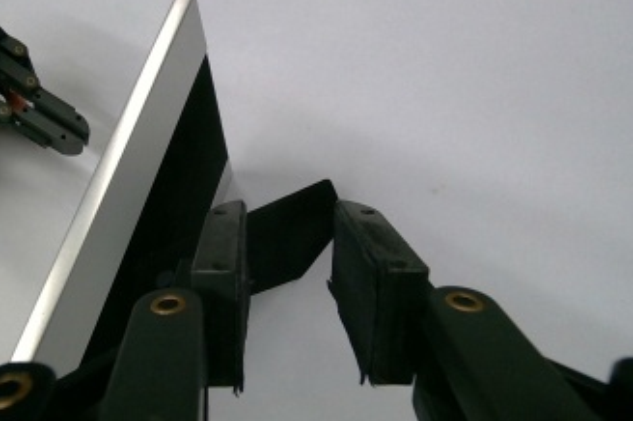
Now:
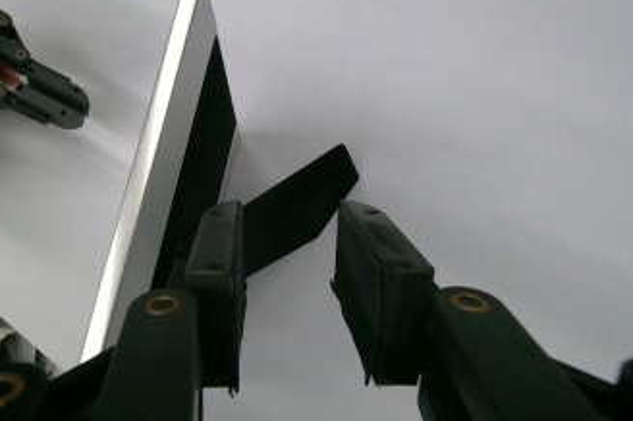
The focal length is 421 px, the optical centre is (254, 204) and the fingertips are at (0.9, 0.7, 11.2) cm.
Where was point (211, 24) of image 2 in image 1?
[200, 39]
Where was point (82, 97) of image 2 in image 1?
[82, 125]
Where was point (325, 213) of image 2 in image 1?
[309, 252]
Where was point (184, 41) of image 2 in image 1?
[168, 44]
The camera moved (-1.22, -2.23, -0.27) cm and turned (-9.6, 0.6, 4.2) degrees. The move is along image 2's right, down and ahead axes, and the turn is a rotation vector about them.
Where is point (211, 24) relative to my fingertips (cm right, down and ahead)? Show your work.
Same point in image 1: (200, 39)
Lens distortion: small
Without the rotation = (200, 39) rotated by (9.6, -0.6, -4.2) degrees = (175, -44)
Shift in y = -44 - 24 = -68 px
Pixels from centre = -44 - 204 = -248 px
Depth = (focal length * move down - pixels from centre * move ahead) / shift = (421 * (-2.23) - (-248) * (-0.27)) / (-68) = (-938.83 - 66.96) / (-68) = -1005.79 / (-68) = 14.8 cm
Right of the camera = (x - centre x) * depth / focal length = (211 - 254) * 14.8 / 421 = -1.5 cm
Down from the camera = (y - centre y) * depth / focal length = (24 - 204) * 14.8 / 421 = -6.3 cm
From the fingertips = (right, down, depth) - fingertips = (-1.5, -6.3, 14.8) - (0.9, 0.7, 11.2) = (-2.4, -7.0, 3.6) cm
Is that point where the fingertips would close? no
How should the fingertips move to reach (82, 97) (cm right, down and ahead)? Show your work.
Same point in image 1: (82, 125)
Lens distortion: small
Without the rotation = (82, 125) rotated by (9.6, -0.6, -4.2) degrees = (61, 62)
Shift in y = 62 - 97 = -35 px
Pixels from centre = 62 - 204 = -142 px
Depth = (focal length * move down - pixels from centre * move ahead) / shift = (421 * (-2.23) - (-142) * (-0.27)) / (-35) = (-938.83 - 38.34) / (-35) = -977.17 / (-35) = 27.9 cm
Right of the camera = (x - centre x) * depth / focal length = (82 - 254) * 27.9 / 421 = -11.4 cm
Down from the camera = (y - centre y) * depth / focal length = (97 - 204) * 27.9 / 421 = -7.1 cm
From the fingertips = (right, down, depth) - fingertips = (-11.4, -7.1, 27.9) - (0.9, 0.7, 11.2) = (-12.3, -7.8, 16.7) cm
Is that point where the fingertips would close? no
